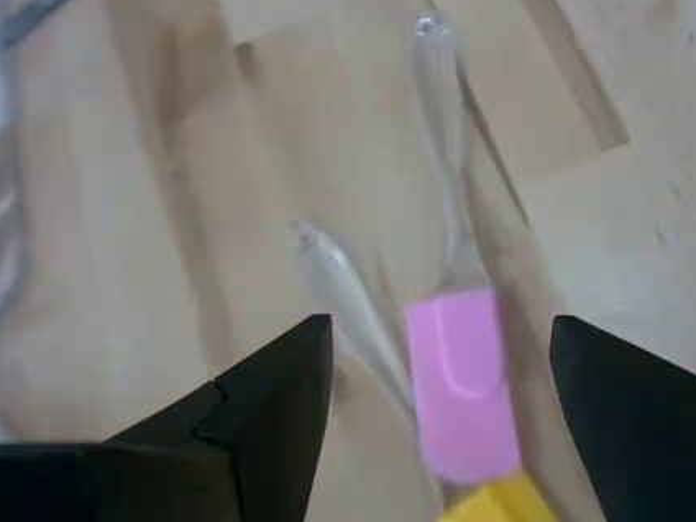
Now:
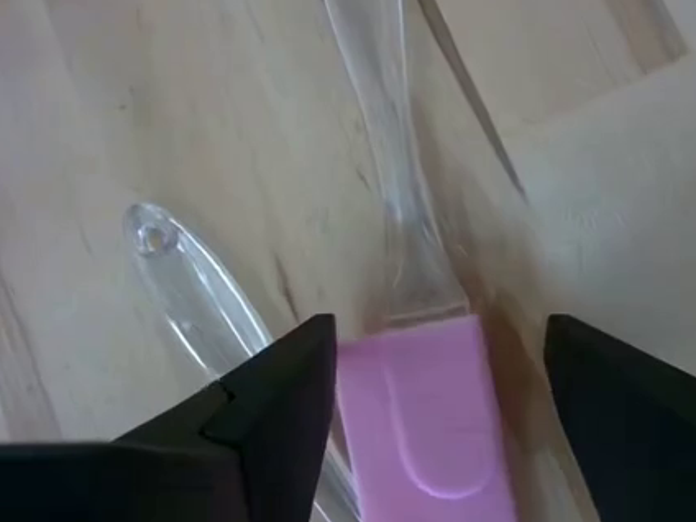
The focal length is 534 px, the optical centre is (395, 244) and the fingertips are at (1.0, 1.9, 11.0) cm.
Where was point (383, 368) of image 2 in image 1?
[435, 317]
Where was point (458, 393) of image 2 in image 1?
[479, 332]
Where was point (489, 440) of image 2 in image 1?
[498, 360]
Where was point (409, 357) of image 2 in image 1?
[451, 311]
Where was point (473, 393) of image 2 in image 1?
[488, 333]
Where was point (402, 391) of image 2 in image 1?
[446, 330]
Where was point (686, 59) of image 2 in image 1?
[630, 144]
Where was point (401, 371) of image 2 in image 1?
[446, 319]
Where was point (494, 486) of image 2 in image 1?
[501, 392]
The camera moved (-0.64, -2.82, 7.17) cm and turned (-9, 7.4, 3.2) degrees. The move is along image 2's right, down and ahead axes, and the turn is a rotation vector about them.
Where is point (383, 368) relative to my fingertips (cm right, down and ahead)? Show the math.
Match in image 1: (435, 317)
Lens distortion: small
Corrected for the turn = (435, 317) rotated by (9, -7.4, -3.2) degrees = (367, 232)
Disparity in y = 232 - 368 = -136 px
Pixels from centre = 232 - 244 = -12 px
Depth = (focal length · move down - pixels from centre · move ahead) / disparity = (534 · (-2.82) - (-12) · 7.17) / (-136) = (-1505.88 - (-86.04)) / (-136) = -1419.84 / (-136) = 10.4 cm
Right of the camera = (x - centre x) · depth / focal length = (383 - 395) · 10.4 / 534 = -0.2 cm
Down from the camera = (y - centre y) · depth / focal length = (368 - 244) · 10.4 / 534 = 2.4 cm
Offset = (right, down, depth) - fingertips = (-0.2, 2.4, 10.4) - (1.0, 1.9, 11.0) = (-1.2, 0.5, -0.6) cm
Between the fingers? yes
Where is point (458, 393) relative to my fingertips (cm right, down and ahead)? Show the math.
Match in image 1: (479, 332)
Lens distortion: small
Corrected for the turn = (479, 332) rotated by (9, -7.4, -3.2) degrees = (411, 244)
Disparity in y = 244 - 393 = -149 px
Pixels from centre = 244 - 244 = 0 px
Depth = (focal length · move down - pixels from centre · move ahead) / disparity = (534 · (-2.82) - 0 · 7.17) / (-149) = (-1505.88 - 0) / (-149) = -1505.88 / (-149) = 10.1 cm
Right of the camera = (x - centre x) · depth / focal length = (458 - 395) · 10.1 / 534 = 1.2 cm
Down from the camera = (y - centre y) · depth / focal length = (393 - 244) · 10.1 / 534 = 2.8 cm
Offset = (right, down, depth) - fingertips = (1.2, 2.8, 10.1) - (1.0, 1.9, 11.0) = (0.2, 0.9, -0.9) cm
Between the fingers? yes
